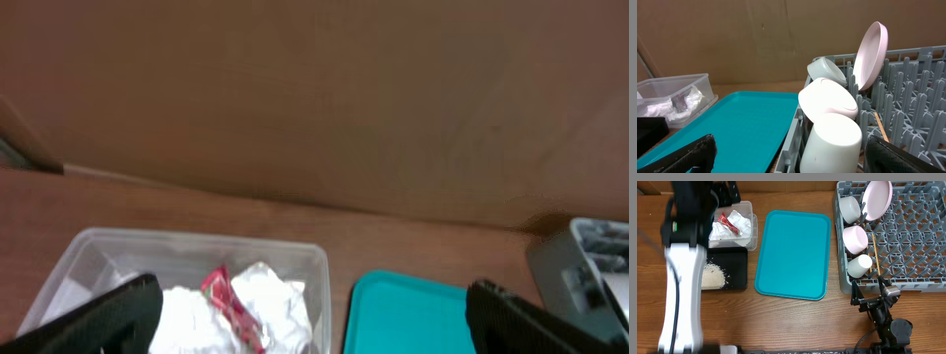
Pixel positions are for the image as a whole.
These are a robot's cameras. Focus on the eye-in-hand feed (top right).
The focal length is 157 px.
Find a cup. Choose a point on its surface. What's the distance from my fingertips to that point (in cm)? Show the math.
Where the fingertips would meet: pixel (789, 143), depth ≈ 9.5 cm
Cup: pixel (833, 141), depth ≈ 16.6 cm
Ahead = object depth - fingertip depth = 16.6 - 9.5 = 7.1 cm
Right of the fingertips ≈ 4.6 cm
Down from the fingertips ≈ 2.5 cm
Straight-line distance = √(ahead² + right² + down²) = √(7.1² + 4.6² + 2.5²) = 8.8 cm
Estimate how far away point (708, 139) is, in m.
0.09
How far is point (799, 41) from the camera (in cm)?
58.4
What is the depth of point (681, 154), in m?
0.07
